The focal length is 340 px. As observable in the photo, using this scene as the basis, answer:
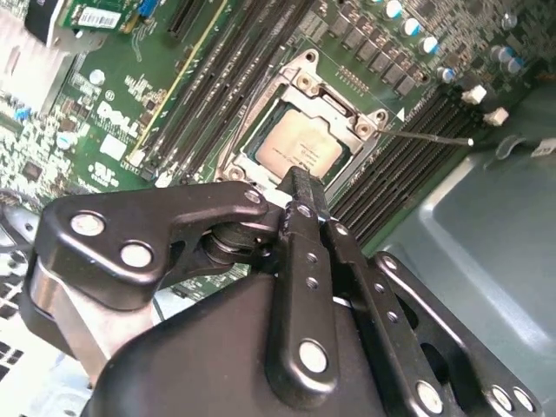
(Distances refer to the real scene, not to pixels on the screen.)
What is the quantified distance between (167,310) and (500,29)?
0.306m

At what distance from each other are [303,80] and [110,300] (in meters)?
0.169

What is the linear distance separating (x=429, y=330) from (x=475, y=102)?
0.151 meters

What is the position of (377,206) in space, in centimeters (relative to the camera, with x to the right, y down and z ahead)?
(7.0, 0.0, 23.7)

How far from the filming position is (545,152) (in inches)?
7.05

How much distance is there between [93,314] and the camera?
0.214ft

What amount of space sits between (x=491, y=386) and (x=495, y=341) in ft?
0.261

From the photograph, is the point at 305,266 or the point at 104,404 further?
the point at 305,266

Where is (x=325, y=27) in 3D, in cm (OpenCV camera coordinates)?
(2.7, -10.1, 19.3)

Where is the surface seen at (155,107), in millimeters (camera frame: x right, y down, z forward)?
(-74, -61, 209)

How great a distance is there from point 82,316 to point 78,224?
0.058 feet

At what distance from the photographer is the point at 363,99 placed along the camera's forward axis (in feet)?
0.687

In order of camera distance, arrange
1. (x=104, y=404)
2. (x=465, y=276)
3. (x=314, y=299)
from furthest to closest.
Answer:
(x=465, y=276)
(x=314, y=299)
(x=104, y=404)

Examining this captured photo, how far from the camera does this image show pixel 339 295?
0.101 metres

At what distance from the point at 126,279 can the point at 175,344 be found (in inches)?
0.60

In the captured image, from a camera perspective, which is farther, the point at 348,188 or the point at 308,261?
the point at 348,188

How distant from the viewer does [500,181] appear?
0.197 m

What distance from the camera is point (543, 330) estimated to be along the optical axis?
13.4cm

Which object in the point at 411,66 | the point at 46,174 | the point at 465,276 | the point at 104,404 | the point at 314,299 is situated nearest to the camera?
the point at 104,404

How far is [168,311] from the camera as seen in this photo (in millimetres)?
289

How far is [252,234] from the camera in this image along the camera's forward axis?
4.27 inches

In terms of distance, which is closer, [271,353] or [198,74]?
[271,353]

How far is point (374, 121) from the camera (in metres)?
0.213
